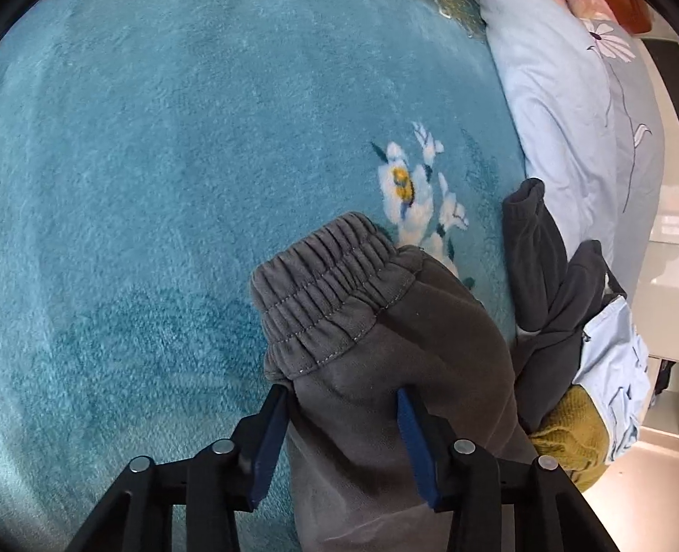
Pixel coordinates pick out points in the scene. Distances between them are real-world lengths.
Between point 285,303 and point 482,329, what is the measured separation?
0.089m

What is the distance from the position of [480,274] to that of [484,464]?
7.66 inches

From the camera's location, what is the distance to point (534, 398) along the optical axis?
215 millimetres

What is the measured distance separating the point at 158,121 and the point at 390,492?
197mm

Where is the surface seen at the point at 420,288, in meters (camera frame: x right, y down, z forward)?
(0.034, 0.005, 0.119)

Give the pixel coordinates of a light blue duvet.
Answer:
(563,99)

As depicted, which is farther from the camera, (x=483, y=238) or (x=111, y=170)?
(x=483, y=238)

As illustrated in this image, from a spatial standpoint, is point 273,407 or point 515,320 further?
point 515,320

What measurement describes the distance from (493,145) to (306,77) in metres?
0.206

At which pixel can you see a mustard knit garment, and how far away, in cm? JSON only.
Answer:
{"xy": [568, 436], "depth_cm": 18.6}

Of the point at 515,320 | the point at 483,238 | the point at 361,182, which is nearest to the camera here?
the point at 361,182

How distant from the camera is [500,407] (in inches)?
4.59

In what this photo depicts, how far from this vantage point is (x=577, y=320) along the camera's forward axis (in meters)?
0.258

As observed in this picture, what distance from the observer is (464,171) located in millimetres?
218

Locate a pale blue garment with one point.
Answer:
[620, 360]

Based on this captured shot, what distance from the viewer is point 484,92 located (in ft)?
0.811

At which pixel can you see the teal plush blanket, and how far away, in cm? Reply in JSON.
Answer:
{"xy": [146, 194], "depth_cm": 10.2}

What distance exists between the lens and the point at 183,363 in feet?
0.359

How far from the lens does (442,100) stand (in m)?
0.206

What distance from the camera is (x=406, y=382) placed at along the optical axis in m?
0.108

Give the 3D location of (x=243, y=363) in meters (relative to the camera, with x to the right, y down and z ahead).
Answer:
(-0.045, 0.040, 0.126)

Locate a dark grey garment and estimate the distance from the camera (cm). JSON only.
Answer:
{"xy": [549, 289], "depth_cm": 28.0}
